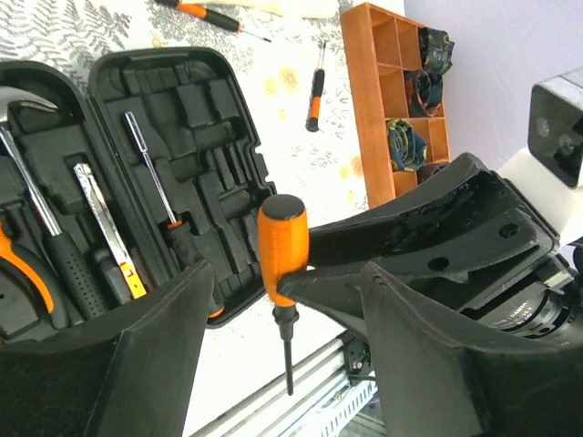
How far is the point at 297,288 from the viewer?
0.592ft

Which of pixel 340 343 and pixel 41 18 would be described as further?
pixel 340 343

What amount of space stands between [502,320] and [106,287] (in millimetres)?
273

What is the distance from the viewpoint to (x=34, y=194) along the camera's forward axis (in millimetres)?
244

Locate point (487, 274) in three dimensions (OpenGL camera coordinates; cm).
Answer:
(8.9, -2.4, -16.1)

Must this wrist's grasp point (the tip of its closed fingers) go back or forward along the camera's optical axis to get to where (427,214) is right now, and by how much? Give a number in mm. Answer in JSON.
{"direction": "forward", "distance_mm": 46}

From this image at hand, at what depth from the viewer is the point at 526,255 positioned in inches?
5.97

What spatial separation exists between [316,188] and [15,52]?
1.137 feet

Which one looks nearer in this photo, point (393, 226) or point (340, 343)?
point (393, 226)

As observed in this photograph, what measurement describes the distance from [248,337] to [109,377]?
0.35 meters

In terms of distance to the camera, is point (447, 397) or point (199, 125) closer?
point (447, 397)

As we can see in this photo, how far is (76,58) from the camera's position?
0.931 feet

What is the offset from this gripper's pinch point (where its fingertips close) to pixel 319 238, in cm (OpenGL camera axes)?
(1.8, 1.0, -5.2)

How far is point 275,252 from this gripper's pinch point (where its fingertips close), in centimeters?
2.6

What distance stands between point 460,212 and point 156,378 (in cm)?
17.2

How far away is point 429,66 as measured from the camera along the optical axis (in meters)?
0.64

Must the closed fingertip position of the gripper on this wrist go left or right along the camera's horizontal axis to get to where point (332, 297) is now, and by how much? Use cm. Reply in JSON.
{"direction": "right", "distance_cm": 2.4}

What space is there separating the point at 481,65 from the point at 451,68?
57mm

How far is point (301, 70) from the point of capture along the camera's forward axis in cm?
48.0

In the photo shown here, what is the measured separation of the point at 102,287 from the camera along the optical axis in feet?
0.91

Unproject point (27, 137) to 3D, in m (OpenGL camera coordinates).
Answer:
(-0.182, 0.058, -0.239)

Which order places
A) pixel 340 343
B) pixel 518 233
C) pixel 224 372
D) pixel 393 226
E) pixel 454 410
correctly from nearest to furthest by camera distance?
pixel 454 410, pixel 518 233, pixel 393 226, pixel 224 372, pixel 340 343

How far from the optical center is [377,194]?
57.7cm

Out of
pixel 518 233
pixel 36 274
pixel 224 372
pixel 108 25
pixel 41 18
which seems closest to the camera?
pixel 518 233

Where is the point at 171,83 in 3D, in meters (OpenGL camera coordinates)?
(-0.116, 0.133, -0.333)

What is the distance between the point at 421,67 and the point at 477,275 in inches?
23.14

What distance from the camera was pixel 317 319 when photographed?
492 millimetres
